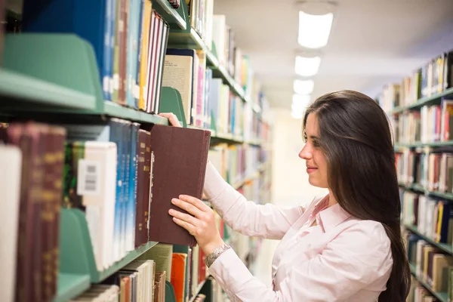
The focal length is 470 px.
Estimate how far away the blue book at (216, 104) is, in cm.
293.9
